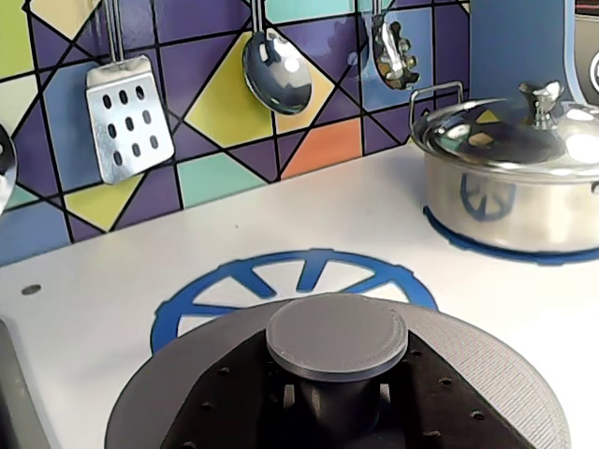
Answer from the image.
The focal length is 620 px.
Pixel [442, 118] to pixel [395, 82], how far?
A: 3.1cm
B: 10.6cm
C: 1.7cm
D: 5.8cm
D: 5.8cm
Now determine: pixel [442, 118] or pixel [395, 82], which is farther from the camera?
A: pixel [442, 118]
B: pixel [395, 82]
B: pixel [395, 82]
For this image, determine the depth of pixel [561, 159].
A: 22.1cm
B: 15.7cm
A: 22.1cm
In this photo, does pixel [404, 253] lie less than 40cm from the point the shot was taken from?
A: No
B: Yes
B: Yes
Pixel [50, 361] or pixel [61, 300], farther from camera?
A: pixel [50, 361]
B: pixel [61, 300]
B: pixel [61, 300]
Estimate how far from the lens pixel [208, 112] is.
A: 30.1cm
B: 49.8cm
A: 30.1cm
